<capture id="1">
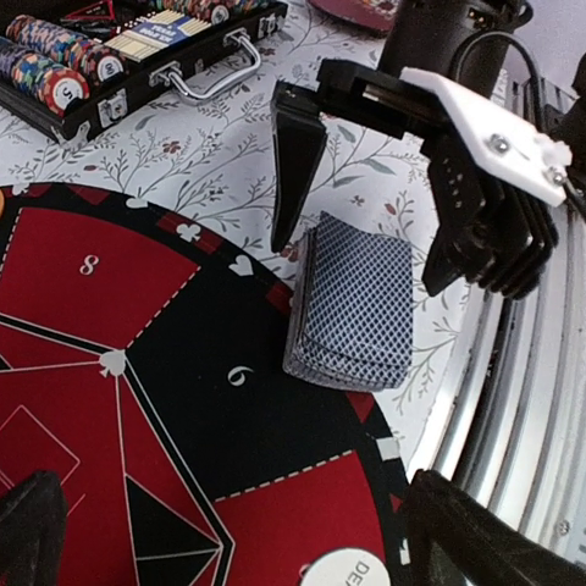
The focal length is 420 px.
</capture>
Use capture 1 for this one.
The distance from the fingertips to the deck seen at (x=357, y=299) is fourteen centimetres.
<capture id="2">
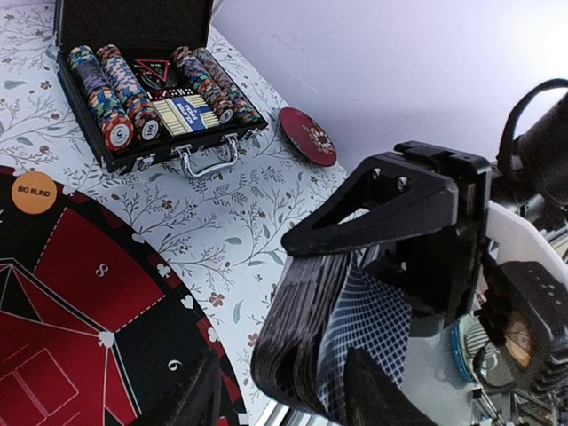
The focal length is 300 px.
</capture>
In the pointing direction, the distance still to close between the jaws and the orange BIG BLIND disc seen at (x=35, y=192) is fifteen centimetres.
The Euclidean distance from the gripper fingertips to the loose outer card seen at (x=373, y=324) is four centimetres.
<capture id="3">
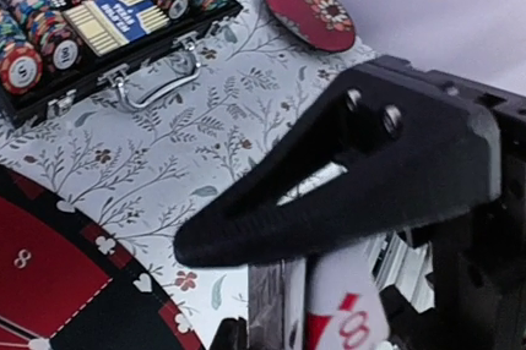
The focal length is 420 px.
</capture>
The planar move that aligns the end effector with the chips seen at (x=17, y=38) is twenty-one centimetres to the left and two centimetres up.
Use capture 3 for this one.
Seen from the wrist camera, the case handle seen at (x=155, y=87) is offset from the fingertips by eleven centimetres to the left.
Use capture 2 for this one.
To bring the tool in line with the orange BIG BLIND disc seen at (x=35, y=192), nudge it left.
